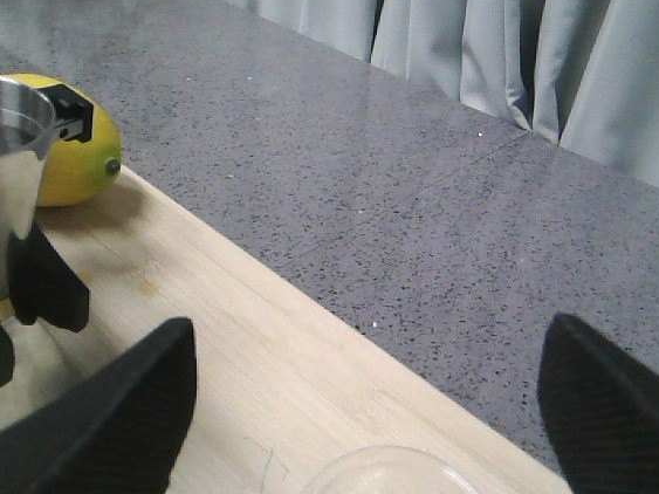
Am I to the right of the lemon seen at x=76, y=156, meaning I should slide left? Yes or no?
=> yes
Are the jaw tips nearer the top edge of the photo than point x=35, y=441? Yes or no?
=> Yes.
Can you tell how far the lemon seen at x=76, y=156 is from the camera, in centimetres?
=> I'd estimate 27.0 cm.
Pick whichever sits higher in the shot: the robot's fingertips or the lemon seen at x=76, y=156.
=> In the shot, the lemon seen at x=76, y=156 appears higher than the robot's fingertips.
